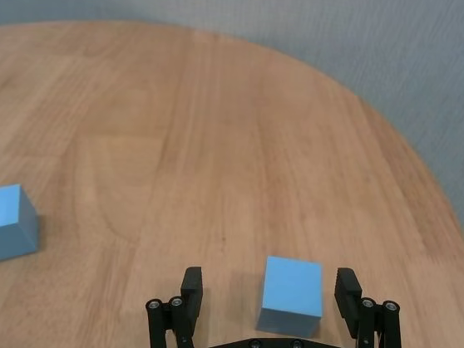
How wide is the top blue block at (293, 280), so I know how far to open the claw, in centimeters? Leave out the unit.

2.9

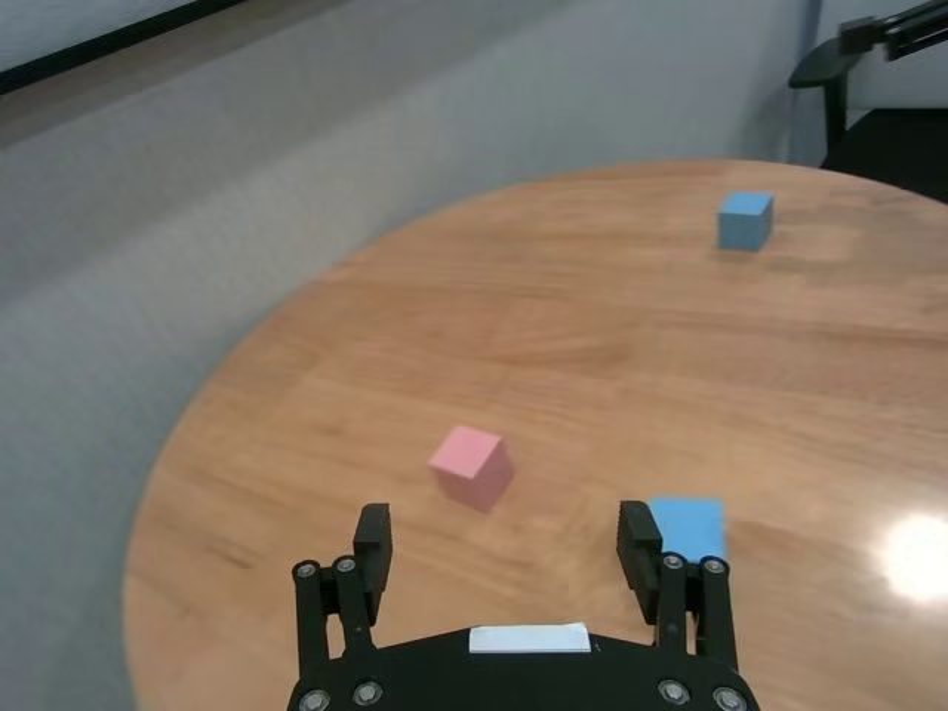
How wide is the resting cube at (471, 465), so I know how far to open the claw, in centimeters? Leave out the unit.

4.2

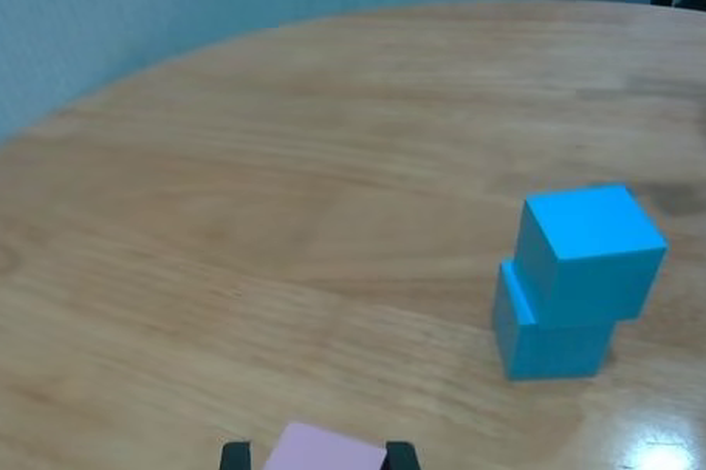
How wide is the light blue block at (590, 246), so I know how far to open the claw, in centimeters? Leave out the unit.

4.3

